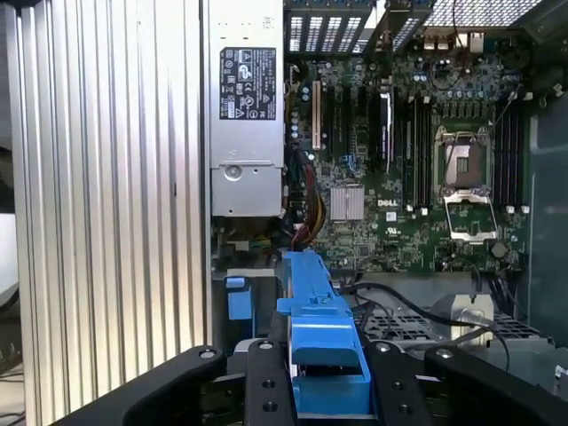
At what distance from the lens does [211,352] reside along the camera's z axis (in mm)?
107

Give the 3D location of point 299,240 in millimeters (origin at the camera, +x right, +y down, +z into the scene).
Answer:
(19, 26, 420)

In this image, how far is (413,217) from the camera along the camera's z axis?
0.468 m

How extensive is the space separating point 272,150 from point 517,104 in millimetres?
368

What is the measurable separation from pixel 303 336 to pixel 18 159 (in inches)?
22.25

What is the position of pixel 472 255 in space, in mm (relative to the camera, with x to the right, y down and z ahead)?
(259, 51, 478)

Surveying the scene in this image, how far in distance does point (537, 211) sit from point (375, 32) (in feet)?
1.030

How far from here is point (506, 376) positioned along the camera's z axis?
0.309 ft

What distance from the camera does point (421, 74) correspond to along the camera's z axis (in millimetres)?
466

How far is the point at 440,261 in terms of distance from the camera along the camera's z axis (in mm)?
479

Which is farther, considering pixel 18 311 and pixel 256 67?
pixel 18 311

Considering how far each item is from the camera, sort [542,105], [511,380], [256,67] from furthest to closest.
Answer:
1. [542,105]
2. [256,67]
3. [511,380]

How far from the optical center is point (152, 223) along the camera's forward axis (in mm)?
498

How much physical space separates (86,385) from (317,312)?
1.708 ft

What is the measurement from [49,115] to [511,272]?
0.686 m

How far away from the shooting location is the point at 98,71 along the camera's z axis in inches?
19.04

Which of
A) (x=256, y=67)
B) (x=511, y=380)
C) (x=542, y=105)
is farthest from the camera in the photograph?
(x=542, y=105)

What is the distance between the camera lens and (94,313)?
1.635 ft

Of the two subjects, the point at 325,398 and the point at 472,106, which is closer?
the point at 325,398

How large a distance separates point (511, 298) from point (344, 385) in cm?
51.2

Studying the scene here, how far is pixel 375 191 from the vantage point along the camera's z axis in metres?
0.476

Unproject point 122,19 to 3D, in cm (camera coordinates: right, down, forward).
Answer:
(-22.1, -27.3, 47.9)

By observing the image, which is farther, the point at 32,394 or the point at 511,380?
the point at 32,394
